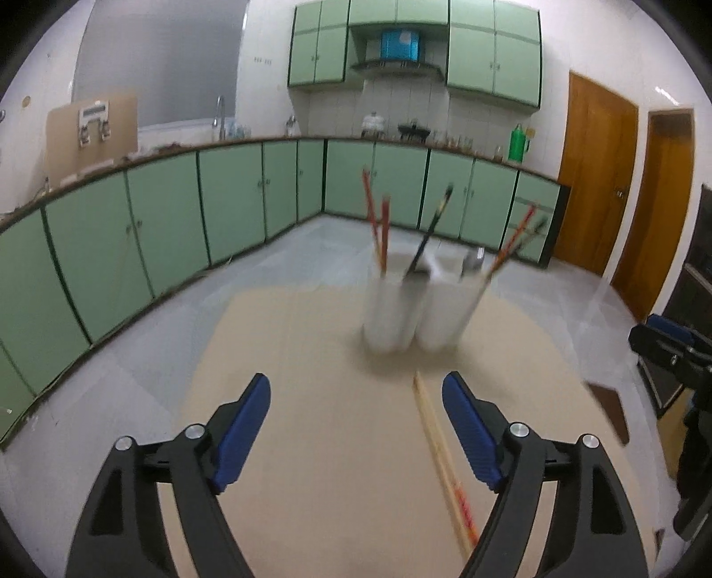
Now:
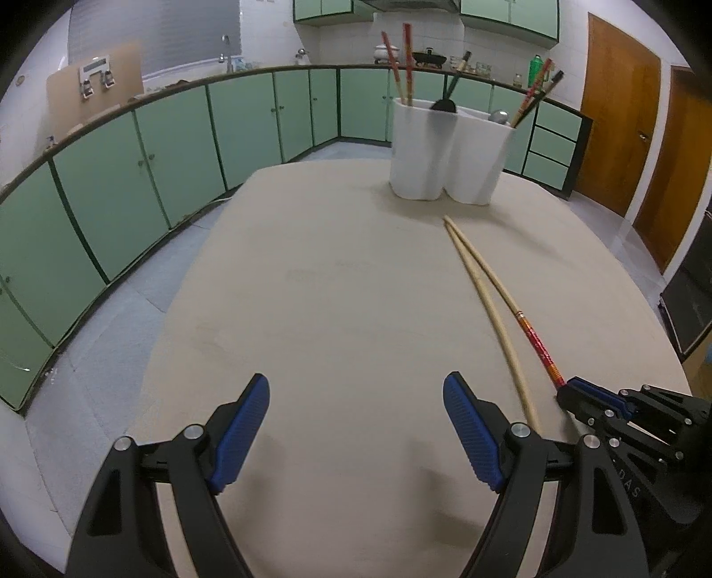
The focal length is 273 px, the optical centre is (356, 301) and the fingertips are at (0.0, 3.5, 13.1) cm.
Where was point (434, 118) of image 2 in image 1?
[407, 289]
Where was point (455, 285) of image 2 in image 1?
[413, 457]
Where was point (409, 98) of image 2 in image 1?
[383, 268]
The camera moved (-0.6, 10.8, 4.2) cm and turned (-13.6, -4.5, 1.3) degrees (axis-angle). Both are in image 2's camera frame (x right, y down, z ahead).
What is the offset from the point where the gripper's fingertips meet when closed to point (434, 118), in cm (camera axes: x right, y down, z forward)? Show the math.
Same point in image 1: (407, 289)
Lens distortion: too large to triangulate
Depth by eye ~ 23.0 cm
Right of the camera ~ 8.3 cm
Down from the camera ~ -19.2 cm
Offset = (right, down, depth) - fingertips = (8.3, -19.2, 23.0) - (0.0, 3.5, 13.1) = (8.3, -22.7, 9.9) cm
Would the fingertips close on that exact spot? no
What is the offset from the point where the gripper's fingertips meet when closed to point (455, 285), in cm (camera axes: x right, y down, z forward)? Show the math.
Same point in image 1: (413, 457)
Lens distortion: too large to triangulate
Depth by eye ~ 21.9 cm
Right of the camera ~ 8.3 cm
Down from the camera ~ -1.4 cm
Offset = (right, down, depth) - fingertips = (8.3, -1.4, 21.9) - (0.0, 3.5, 13.1) = (8.3, -4.9, 8.8) cm
Would the fingertips close on that exact spot? no
